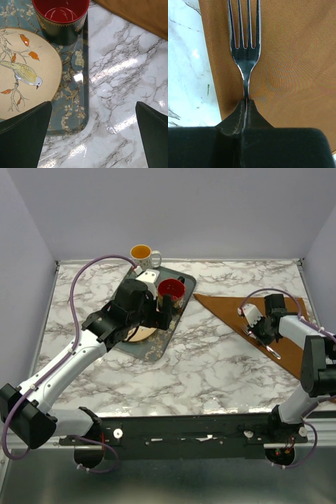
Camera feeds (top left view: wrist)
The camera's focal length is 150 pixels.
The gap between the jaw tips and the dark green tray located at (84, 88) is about 23.2 cm.
